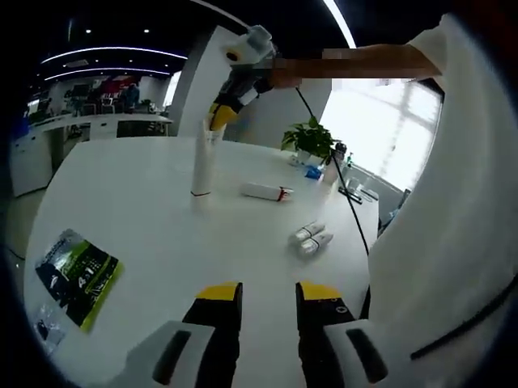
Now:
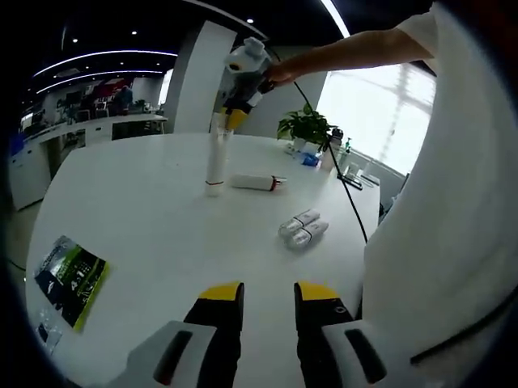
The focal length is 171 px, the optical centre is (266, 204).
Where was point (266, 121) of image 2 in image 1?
[269, 131]
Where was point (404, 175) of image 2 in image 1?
[402, 190]
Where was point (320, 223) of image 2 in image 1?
[325, 234]
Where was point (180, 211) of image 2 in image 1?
[191, 214]
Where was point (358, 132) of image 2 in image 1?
[360, 146]
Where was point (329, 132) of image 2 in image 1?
[333, 147]
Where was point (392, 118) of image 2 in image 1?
[393, 134]
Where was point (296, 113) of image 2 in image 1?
[301, 125]
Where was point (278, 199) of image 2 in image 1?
[284, 209]
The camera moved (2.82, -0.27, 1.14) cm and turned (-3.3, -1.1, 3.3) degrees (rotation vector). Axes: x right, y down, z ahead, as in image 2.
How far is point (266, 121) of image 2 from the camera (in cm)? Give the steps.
Same point in image 1: (269, 131)
Lens distortion: too large to triangulate
Depth by eye ≈ 272.3 cm
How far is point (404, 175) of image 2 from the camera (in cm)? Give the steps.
Same point in image 1: (402, 190)
Lens distortion: too large to triangulate
Depth by eye ≈ 173.9 cm
